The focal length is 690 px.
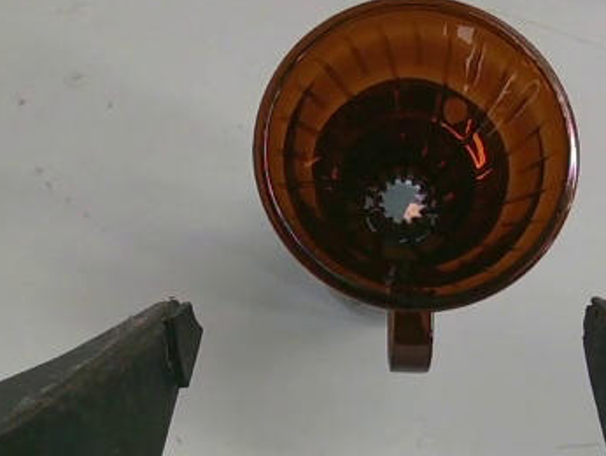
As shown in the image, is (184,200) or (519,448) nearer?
(519,448)

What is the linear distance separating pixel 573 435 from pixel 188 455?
22.9cm

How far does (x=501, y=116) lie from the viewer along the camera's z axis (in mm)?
245

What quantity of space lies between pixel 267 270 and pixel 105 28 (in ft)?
0.627

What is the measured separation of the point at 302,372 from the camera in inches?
16.20

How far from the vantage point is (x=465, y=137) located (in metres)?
0.265

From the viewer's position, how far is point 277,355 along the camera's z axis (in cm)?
41.5

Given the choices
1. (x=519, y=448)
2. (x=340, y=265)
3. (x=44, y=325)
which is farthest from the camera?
(x=44, y=325)

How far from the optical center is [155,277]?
429 millimetres

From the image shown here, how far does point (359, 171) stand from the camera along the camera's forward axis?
0.942ft

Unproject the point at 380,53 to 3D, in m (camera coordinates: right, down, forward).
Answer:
(0.029, -0.063, 0.247)

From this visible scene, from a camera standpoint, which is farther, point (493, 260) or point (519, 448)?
point (519, 448)

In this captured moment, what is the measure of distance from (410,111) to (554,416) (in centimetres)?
22.9

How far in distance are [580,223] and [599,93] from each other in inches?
3.52

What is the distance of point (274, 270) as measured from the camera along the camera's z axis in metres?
0.425

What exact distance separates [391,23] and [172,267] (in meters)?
0.241

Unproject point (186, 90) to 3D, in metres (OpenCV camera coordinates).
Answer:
(-0.073, -0.088, 0.451)

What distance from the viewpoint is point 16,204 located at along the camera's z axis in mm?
445

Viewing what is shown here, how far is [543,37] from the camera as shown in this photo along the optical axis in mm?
441

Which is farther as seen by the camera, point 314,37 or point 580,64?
point 580,64

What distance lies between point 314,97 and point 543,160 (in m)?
0.083

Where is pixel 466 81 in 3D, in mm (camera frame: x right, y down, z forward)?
(61, -55, 250)

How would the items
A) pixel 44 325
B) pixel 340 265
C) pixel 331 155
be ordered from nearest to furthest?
pixel 340 265
pixel 331 155
pixel 44 325
